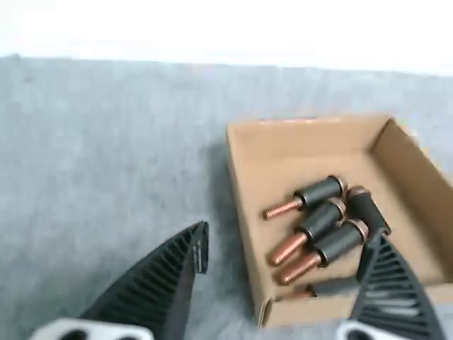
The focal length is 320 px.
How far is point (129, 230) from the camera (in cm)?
23.2
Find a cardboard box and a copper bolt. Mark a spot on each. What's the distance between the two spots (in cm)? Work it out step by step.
Cardboard box: at (279, 156), depth ~ 29.5 cm
Copper bolt: at (299, 267), depth ~ 21.2 cm
Gap in the image plane ~ 7.8 cm
Depth gap = 29.5 - 21.2 = 8.3 cm
Distance = sqrt(gap in the image plane**2 + depth gap**2) = sqrt(7.8**2 + 8.3**2) = 11.4 cm
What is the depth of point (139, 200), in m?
0.25
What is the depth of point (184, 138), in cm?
31.2
